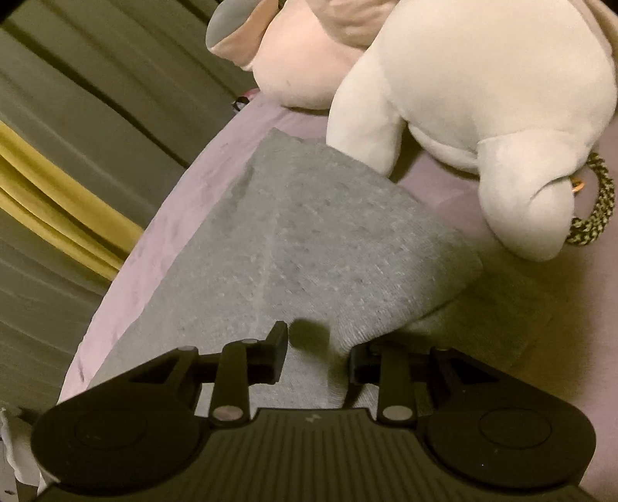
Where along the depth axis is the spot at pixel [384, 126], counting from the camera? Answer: 16.7cm
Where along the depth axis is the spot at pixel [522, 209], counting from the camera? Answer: 9.9cm
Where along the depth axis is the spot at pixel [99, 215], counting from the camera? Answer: 90.9cm
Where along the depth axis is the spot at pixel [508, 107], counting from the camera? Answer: 8.9cm
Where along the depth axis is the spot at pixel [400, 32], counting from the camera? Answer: 11.3cm
